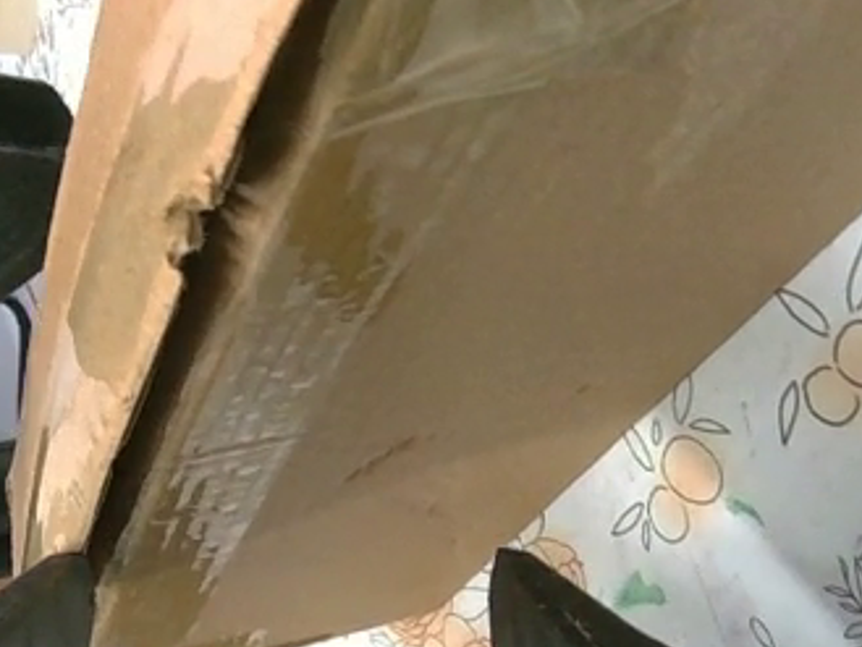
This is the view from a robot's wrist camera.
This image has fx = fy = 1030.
1. How far off is the small brown corrugated-cardboard express box located at (483, 100) from the hand's fingertips?
a) 0.013 metres
b) 0.043 metres
c) 0.023 metres
d) 0.078 metres
d) 0.078 metres
